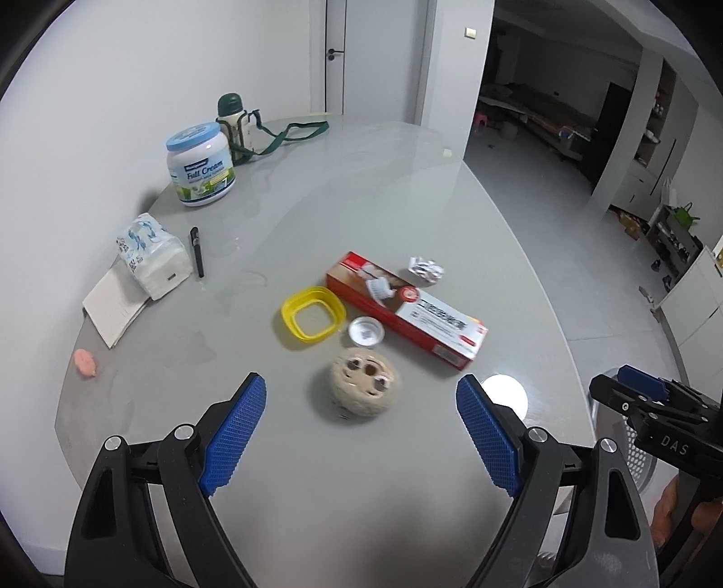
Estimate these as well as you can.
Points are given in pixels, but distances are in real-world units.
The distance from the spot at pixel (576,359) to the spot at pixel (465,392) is 152.6 centimetres.
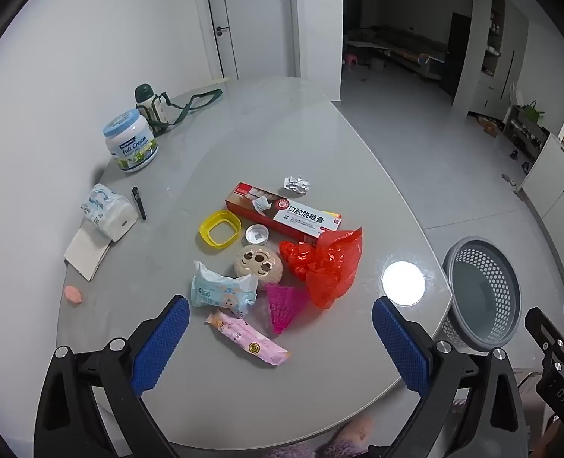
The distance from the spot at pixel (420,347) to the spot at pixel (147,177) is 66.5 centimetres.
